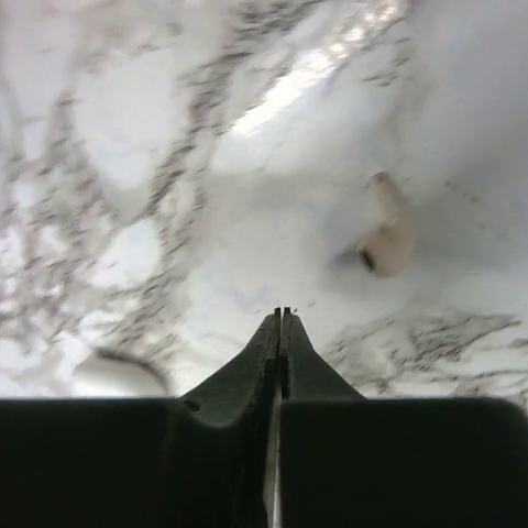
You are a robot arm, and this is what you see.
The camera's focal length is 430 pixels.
fingertip-to-blurred white blob distance - 6.0 in.
